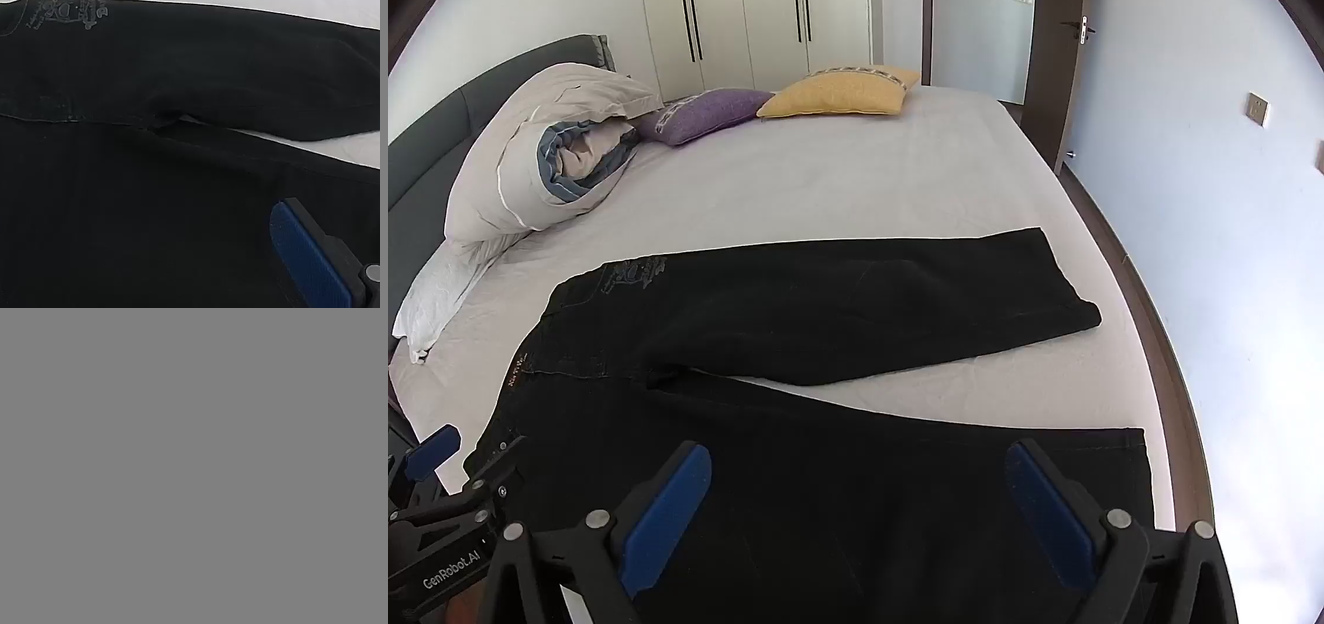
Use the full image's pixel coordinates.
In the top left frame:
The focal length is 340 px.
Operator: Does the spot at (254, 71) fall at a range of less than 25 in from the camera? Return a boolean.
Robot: True
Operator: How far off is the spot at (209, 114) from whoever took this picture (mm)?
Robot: The camera is 338 mm from the spot at (209, 114).
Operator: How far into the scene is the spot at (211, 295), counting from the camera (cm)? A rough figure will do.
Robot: Somewhere near 25 cm.
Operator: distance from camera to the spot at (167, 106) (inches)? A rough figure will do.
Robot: It's about 13 in away.
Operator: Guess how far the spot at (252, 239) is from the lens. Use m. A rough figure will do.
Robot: About 0.28 m from the camera.
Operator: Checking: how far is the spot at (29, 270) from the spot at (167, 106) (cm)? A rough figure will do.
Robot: Looks like 20 cm.
